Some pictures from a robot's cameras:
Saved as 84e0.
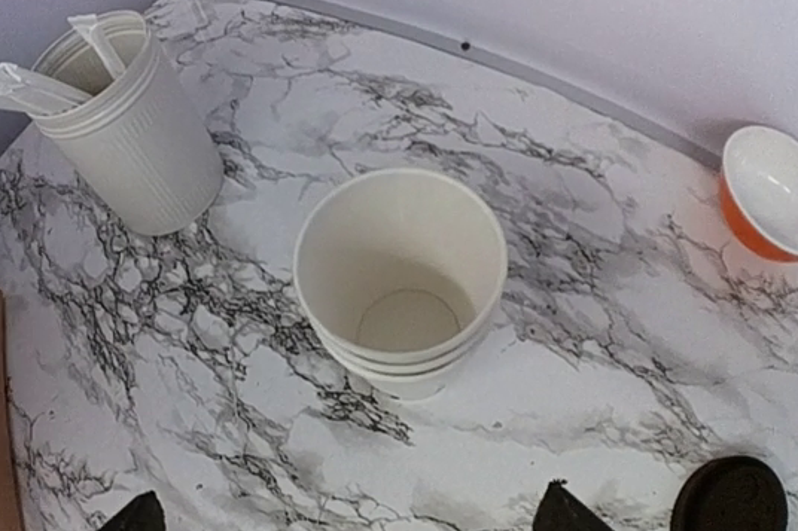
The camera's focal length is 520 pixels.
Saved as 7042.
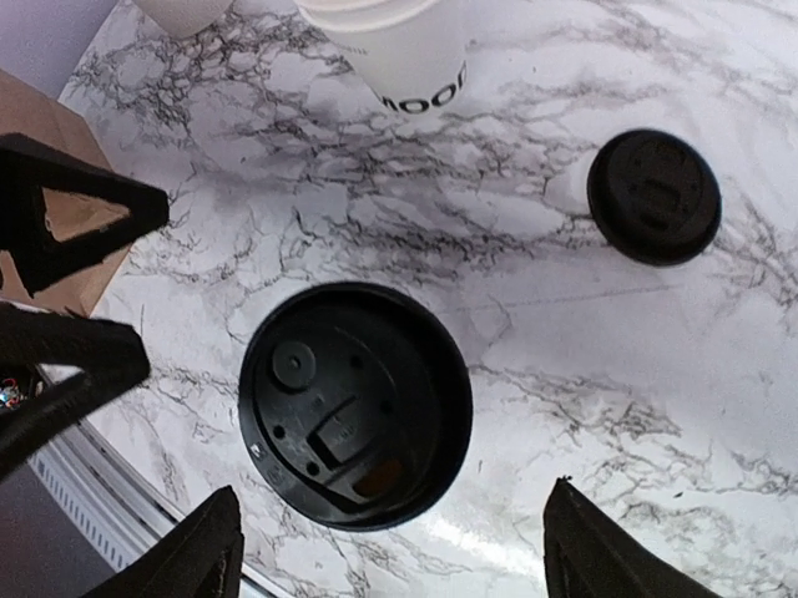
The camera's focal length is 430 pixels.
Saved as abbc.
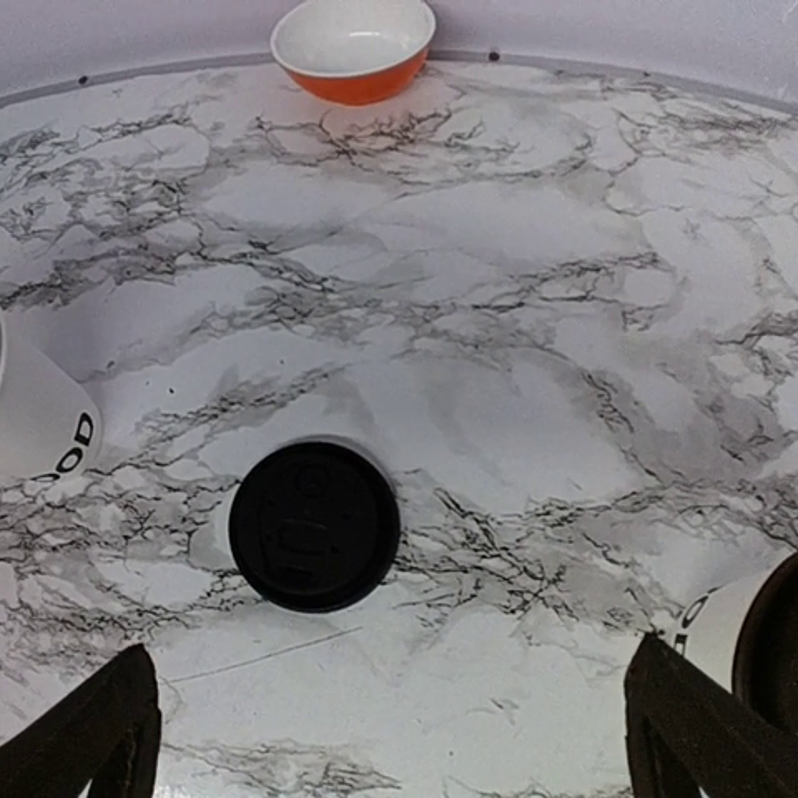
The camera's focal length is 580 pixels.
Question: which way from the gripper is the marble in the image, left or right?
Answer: right

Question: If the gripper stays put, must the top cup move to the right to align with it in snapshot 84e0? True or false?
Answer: false

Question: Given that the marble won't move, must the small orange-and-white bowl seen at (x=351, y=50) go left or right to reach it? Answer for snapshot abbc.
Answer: right

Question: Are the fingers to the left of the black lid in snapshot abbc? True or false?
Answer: false

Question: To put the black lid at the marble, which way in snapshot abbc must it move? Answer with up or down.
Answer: up

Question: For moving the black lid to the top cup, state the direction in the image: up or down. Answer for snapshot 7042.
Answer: up

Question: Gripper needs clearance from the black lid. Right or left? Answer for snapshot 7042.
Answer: left

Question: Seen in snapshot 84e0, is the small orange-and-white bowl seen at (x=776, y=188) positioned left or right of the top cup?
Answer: right

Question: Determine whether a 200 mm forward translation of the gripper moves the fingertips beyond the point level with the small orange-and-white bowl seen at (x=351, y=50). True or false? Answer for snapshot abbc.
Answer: false

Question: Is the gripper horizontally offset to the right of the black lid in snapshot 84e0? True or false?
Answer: false

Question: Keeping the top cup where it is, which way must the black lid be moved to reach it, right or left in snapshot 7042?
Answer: left

